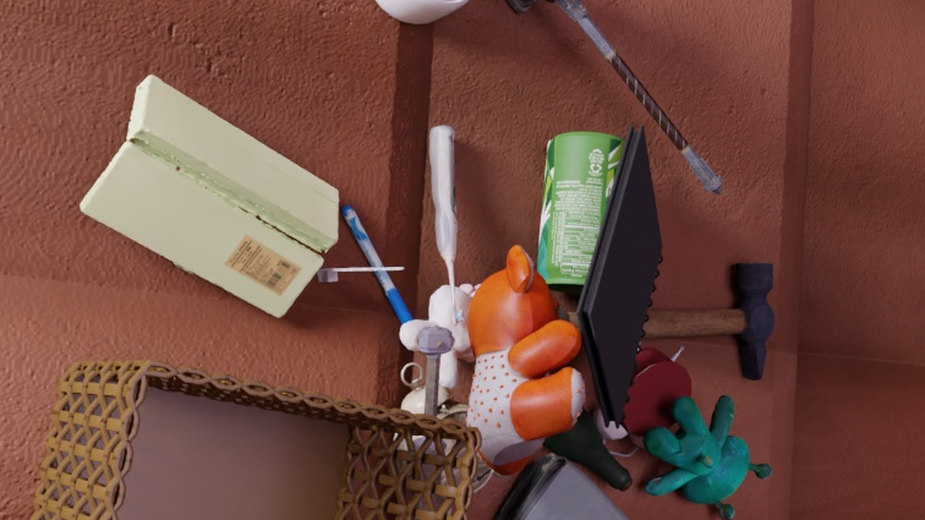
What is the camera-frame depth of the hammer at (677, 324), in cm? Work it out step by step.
Edge pixels: (560, 312), (774, 312)
Real size parallel to the image plane: about 22.0 cm
Size in pixels = 774 - 560 = 214 px
Focal length: about 1120 px
Distance = focal length * real size / size in pixels = 1120 * 22.0 / 214 = 115.1 cm
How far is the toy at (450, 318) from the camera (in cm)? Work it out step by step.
Edge pixels: (444, 284), (444, 388)
Real size parallel to the image plane: about 9.5 cm
Size in pixels = 388 - 284 = 104 px
Distance = focal length * real size / size in pixels = 1120 * 9.5 / 104 = 102.3 cm
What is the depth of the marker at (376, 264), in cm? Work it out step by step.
Edge pixels: (344, 204), (407, 321)
Real size parallel to the image plane: about 11.8 cm
Size in pixels = sqrt((407 - 344)^2 + (321 - 204)^2) = 133 px
Distance = focal length * real size / size in pixels = 1120 * 11.8 / 133 = 99.4 cm
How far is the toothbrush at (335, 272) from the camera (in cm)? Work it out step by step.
Edge pixels: (315, 275), (403, 271)
Real size parallel to the image plane: about 7.0 cm
Size in pixels = sqrt((403 - 315)^2 + (275 - 271)^2) = 88 px
Distance = focal length * real size / size in pixels = 1120 * 7.0 / 88 = 89.1 cm
